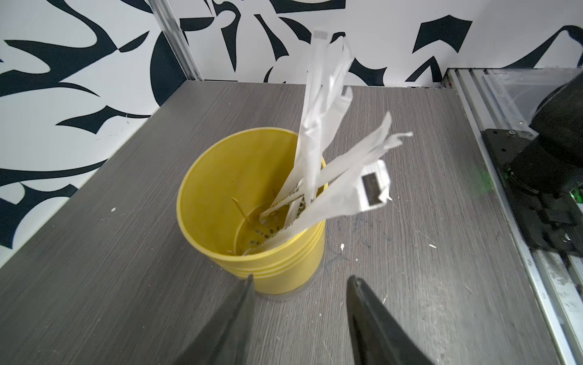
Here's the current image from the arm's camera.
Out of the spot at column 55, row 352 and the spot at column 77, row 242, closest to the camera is the spot at column 55, row 352.
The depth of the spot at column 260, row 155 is 20.2 centimetres.
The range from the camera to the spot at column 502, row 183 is 30.8 centimetres.
